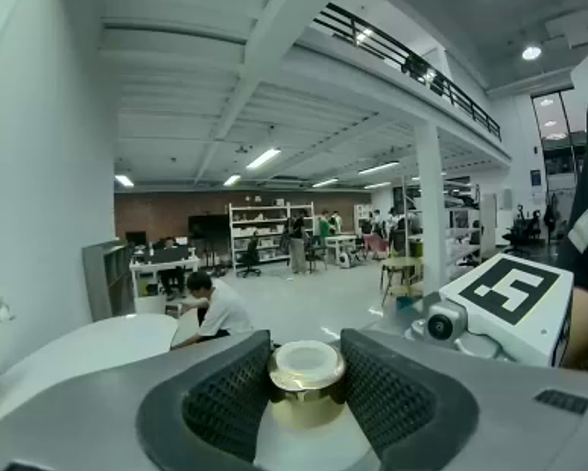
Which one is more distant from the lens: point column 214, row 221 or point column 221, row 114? point column 214, row 221
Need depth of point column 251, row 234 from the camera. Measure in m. 5.5 m
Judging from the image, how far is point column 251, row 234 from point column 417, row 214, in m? 3.7 m
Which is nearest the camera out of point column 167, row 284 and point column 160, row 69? point column 160, row 69
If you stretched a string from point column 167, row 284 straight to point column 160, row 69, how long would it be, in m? 3.6 m
